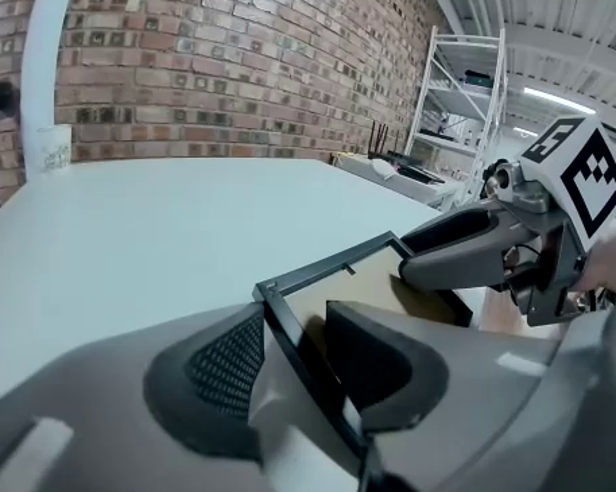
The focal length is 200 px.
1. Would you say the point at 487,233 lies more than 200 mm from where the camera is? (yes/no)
no
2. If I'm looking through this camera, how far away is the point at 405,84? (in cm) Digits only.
121.1
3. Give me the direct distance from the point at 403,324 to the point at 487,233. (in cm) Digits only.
10.4
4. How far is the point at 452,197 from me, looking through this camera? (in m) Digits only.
1.406
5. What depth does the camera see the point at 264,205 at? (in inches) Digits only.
11.7
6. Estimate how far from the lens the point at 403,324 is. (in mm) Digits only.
84
